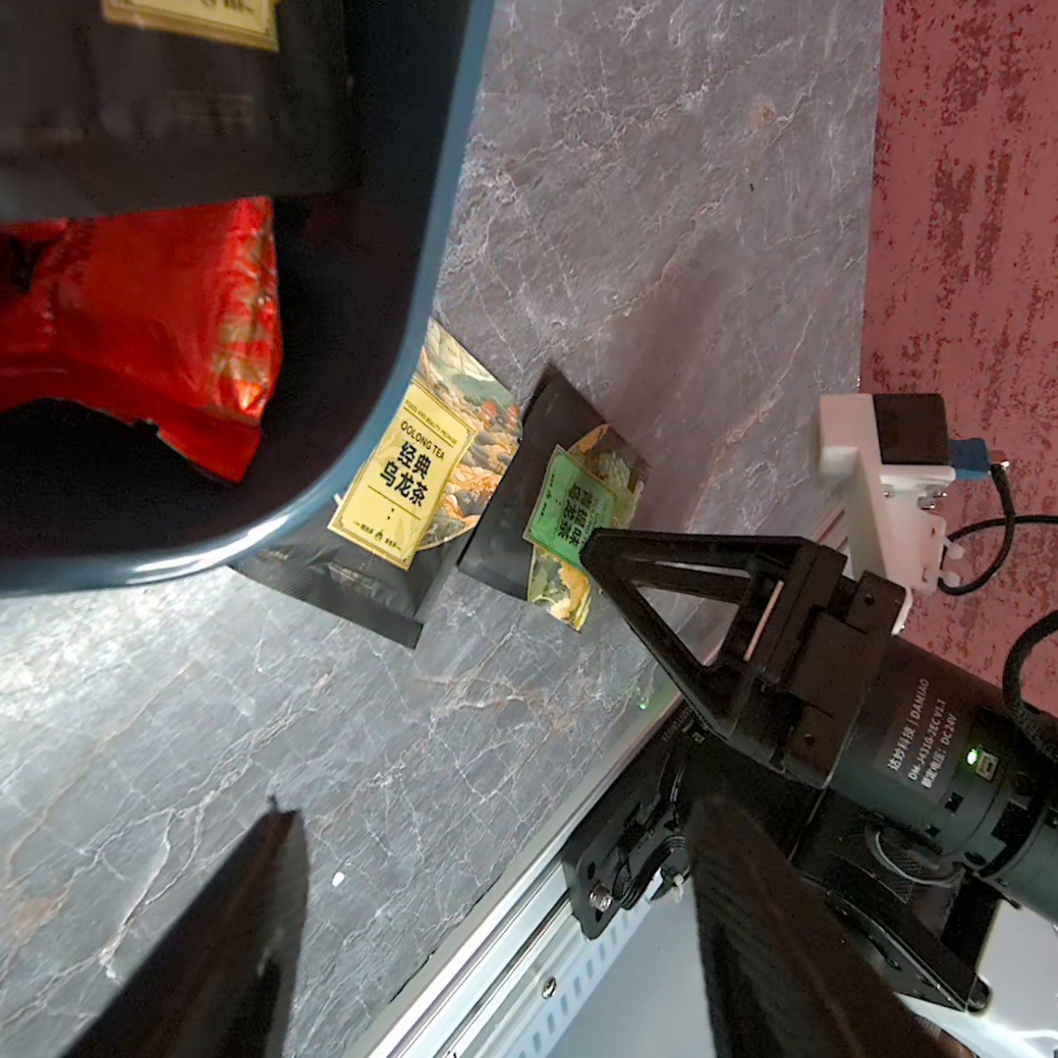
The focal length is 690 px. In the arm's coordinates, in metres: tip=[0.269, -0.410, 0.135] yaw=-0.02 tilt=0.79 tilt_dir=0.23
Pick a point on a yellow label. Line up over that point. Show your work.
Yellow label: at (164, 5)
Spot straight below the gripper: (175, 557)
Offset right in the image ≈ -0.013 m
Offset up in the image ≈ 0.103 m
Image right, in the arm's axes = (cos(yaw), sin(yaw)) = (cos(-0.02), sin(-0.02)) = (1.000, -0.020)
Image up, in the arm's axes = (-sin(yaw), cos(yaw)) = (0.020, 1.000)
Move = offset right × image right + offset up × image up = -0.013 × (1.000, -0.020) + 0.103 × (0.020, 1.000) = (-0.011, 0.103) m
Target = tip + move = (0.269, -0.410) + (-0.011, 0.103) = (0.258, -0.307) m
Distance to move = √((-0.011)² + 0.103²) = 0.104 m
Lined up to begin with (within 0.02 m)? 0.104 ≥ 0.02, so no
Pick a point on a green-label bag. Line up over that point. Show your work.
Green-label bag: at (561, 504)
Spot straight below the gripper: (175, 557)
Offset right in the image ≈ 0.144 m
Offset up in the image ≈ -0.023 m (as if seen from straight overhead; perspective puts the point's pixel above the landing spot)
Image right, in the arm's axes = (cos(yaw), sin(yaw)) = (cos(-0.02), sin(-0.02)) = (1.000, -0.020)
Image up, in the arm's axes = (-sin(yaw), cos(yaw)) = (0.020, 1.000)
Move = offset right × image right + offset up × image up = 0.144 × (1.000, -0.020) + (-0.023) × (0.020, 1.000) = (0.144, -0.026) m
Target = tip + move = (0.269, -0.410) + (0.144, -0.026) = (0.413, -0.436) m
Distance to move = √(0.144² + (-0.026)²) = 0.146 m
Lined up to begin with (within 0.02 m)? 0.146 ≥ 0.02, so no
